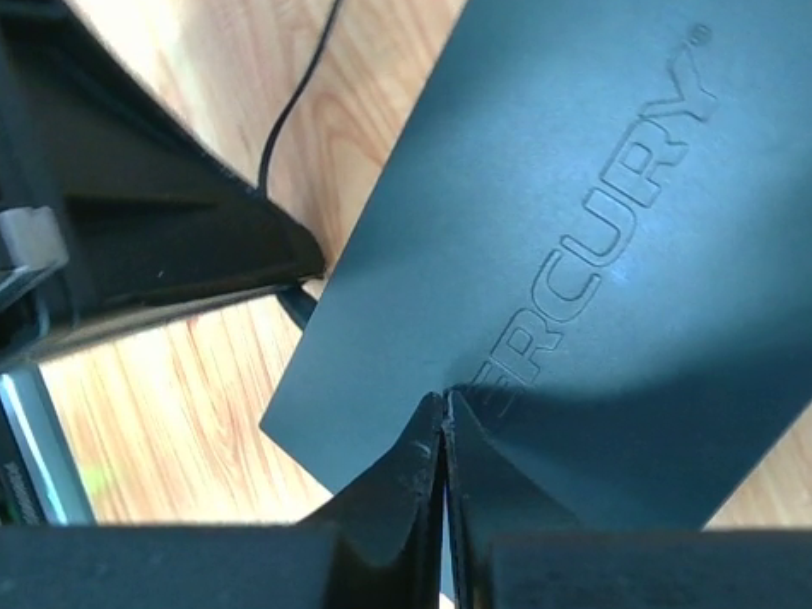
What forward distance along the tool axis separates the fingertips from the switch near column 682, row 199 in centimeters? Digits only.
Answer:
1.4
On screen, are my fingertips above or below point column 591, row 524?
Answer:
above
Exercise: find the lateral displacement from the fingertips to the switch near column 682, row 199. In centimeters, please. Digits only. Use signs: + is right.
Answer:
4.4
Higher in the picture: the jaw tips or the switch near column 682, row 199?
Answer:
the switch near column 682, row 199
